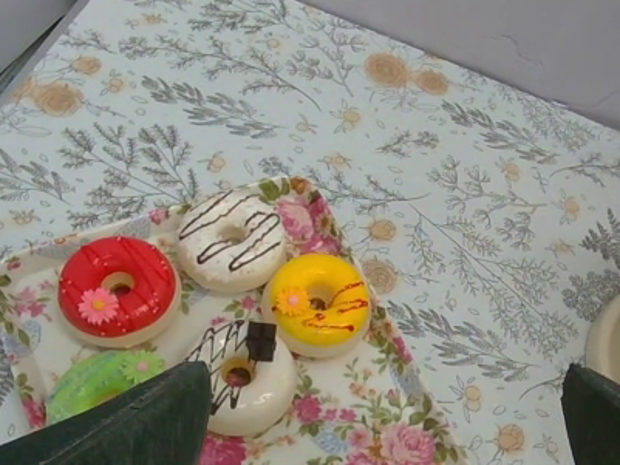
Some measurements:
**Which direction, left or right in the image, do you nudge the white donut at pixel (231, 238) to move it nearer the lime-green donut at pixel (101, 377)?
(a) right
(b) left**
(b) left

**Reading the image from its right edge, does the white donut at pixel (231, 238) come later than the lime-green donut at pixel (101, 377)?
(a) yes
(b) no**
(b) no

**With y measured downward from the top of the image, whose center has the lower y number, the white donut at pixel (231, 238) or the lime-green donut at pixel (101, 377)?
(a) the lime-green donut
(b) the white donut**
(b) the white donut

